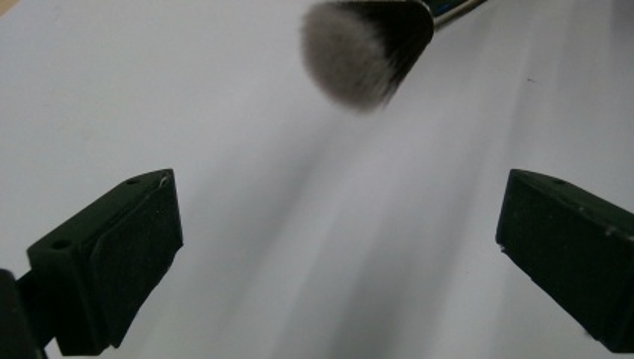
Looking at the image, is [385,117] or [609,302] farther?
[385,117]

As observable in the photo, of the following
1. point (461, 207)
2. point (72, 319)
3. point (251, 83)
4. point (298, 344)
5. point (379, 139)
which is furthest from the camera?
point (251, 83)

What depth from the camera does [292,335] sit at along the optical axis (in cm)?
14.3

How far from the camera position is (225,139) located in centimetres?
19.1

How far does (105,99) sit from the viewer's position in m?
0.209

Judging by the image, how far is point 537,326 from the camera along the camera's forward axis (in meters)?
0.140

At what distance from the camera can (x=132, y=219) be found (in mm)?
71

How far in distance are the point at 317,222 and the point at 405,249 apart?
0.045 metres

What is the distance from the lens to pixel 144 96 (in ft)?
0.683

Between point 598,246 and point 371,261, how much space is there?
0.325ft

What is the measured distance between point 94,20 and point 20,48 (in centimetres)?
5.4

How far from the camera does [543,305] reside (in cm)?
14.4

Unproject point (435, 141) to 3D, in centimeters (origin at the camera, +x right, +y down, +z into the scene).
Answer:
(6.7, -2.2, 18.4)

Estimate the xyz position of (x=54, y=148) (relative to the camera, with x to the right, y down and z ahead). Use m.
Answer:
(-0.158, -0.019, 0.194)

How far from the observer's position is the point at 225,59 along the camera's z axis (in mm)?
220

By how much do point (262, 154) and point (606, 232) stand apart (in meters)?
0.152

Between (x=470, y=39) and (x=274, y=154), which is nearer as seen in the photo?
(x=274, y=154)
